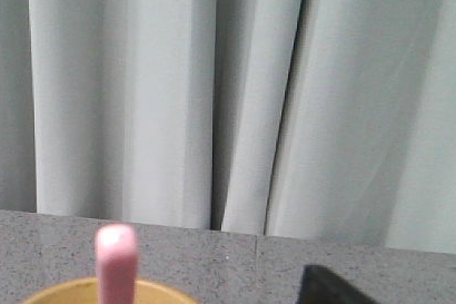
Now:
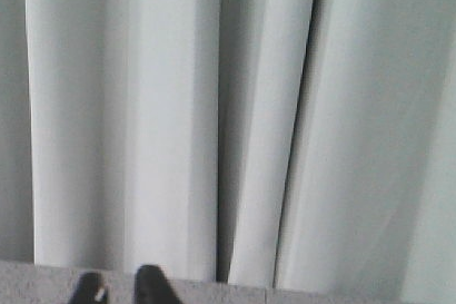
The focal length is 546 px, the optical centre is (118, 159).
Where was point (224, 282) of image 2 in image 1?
[217, 230]
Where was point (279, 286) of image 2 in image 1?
[270, 234]
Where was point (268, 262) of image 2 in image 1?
[260, 210]
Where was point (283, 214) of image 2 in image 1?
[274, 165]
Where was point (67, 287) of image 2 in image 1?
[68, 234]
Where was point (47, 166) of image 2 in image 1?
[48, 119]
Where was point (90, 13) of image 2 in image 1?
out of view
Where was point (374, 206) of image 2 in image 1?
[362, 157]
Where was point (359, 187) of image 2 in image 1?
[348, 139]
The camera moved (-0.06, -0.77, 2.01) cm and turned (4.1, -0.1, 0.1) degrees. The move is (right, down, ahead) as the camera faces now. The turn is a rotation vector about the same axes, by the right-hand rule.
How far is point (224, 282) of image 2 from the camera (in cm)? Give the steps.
Match in image 1: (217, 230)
Lens distortion: small
Without the rotation = (217, 230) rotated by (-4.1, 0.1, -0.1) degrees = (219, 270)
Parallax in y = 270 - 282 = -12 px
Pixels from centre = 270 - 159 = 111 px
Depth = (focal length * move down - pixels from centre * move ahead) / parallax = (546 * (-0.77) - 111 * 2.01) / (-12) = (-420.42 - 223.11) / (-12) = -643.53 / (-12) = 53.6 cm
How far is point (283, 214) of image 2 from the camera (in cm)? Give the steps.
Match in image 1: (274, 165)
Lens distortion: small
Without the rotation = (274, 165) rotated by (-4.1, 0.1, -0.1) degrees = (276, 204)
Parallax in y = 204 - 214 = -10 px
Pixels from centre = 204 - 159 = 45 px
Depth = (focal length * move down - pixels from centre * move ahead) / parallax = (546 * (-0.77) - 45 * 2.01) / (-10) = (-420.42 - 90.45) / (-10) = -510.87 / (-10) = 51.1 cm
